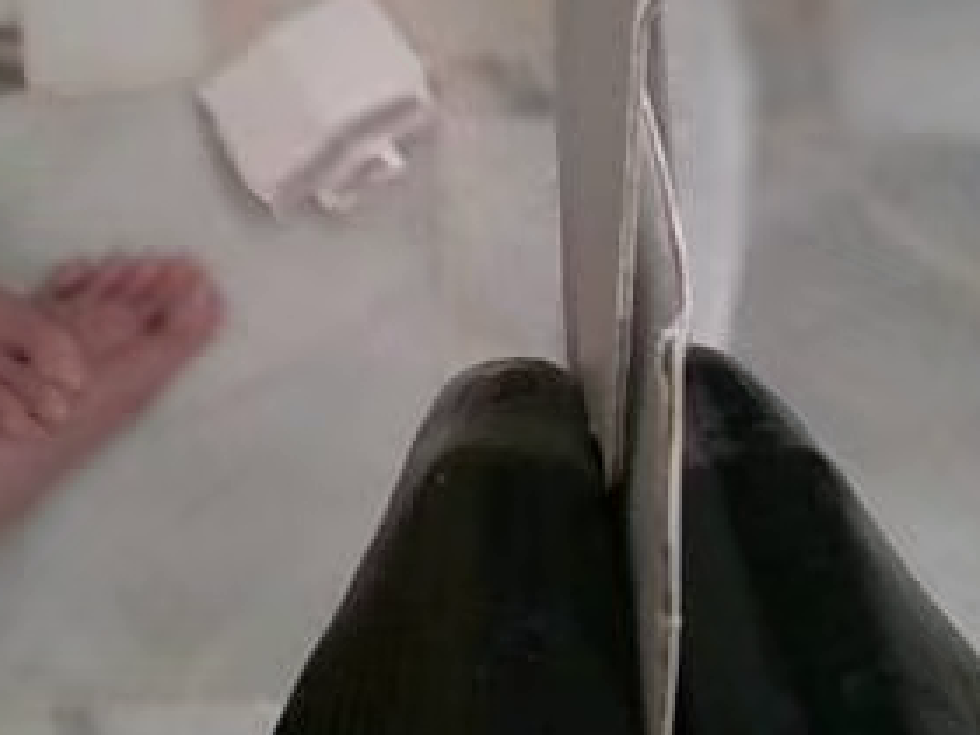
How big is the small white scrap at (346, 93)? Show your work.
Real size ≈ 10.7 cm
Opposite edges: (236, 170), (411, 49)
Apparent size = √((411 − 236)² + (170 − 49)²) = 213 px
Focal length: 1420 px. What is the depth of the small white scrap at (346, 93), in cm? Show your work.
Depth = focal length × real size / apparent size = 1420 × 10.7 / 213 = 71.3 cm
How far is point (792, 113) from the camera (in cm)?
67.1
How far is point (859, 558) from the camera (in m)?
0.066
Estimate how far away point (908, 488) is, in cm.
63.4
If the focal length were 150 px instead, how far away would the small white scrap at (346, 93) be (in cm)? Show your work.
Depth = focal length × real size / apparent size = 150 × 10.7 / 213 = 7.5 cm
